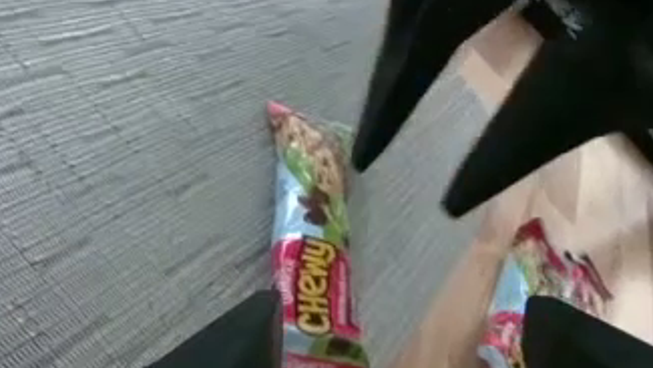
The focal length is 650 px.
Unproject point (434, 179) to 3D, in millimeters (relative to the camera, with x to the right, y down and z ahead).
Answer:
(58, -2, 344)

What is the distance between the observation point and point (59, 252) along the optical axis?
0.593ft

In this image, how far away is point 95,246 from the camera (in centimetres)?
18.8

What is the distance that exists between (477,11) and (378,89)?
3.9cm

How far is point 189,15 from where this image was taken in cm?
28.6

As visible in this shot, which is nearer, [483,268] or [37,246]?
[37,246]

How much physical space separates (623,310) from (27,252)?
14.33 inches

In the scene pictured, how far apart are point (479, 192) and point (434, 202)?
0.101 m

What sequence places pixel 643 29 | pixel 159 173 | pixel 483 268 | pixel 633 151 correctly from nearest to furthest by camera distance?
1. pixel 643 29
2. pixel 159 173
3. pixel 483 268
4. pixel 633 151

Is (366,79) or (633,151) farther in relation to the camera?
(633,151)

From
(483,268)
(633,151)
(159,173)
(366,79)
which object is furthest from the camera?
(633,151)

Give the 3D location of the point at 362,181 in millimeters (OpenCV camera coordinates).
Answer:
(17, -1, 298)

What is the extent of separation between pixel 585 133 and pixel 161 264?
0.146 m

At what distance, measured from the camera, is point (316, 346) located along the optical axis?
0.205 m

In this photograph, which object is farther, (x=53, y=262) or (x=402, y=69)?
(x=402, y=69)

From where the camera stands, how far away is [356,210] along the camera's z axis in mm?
282

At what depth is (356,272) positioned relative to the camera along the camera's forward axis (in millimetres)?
257

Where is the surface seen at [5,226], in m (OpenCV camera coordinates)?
(-0.085, 0.011, 0.175)

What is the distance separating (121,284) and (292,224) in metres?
0.061

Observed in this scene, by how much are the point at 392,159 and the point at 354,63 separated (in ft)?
0.219

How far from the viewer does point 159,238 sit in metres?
0.205

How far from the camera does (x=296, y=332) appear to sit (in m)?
0.203

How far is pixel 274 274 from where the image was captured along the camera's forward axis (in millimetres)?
213
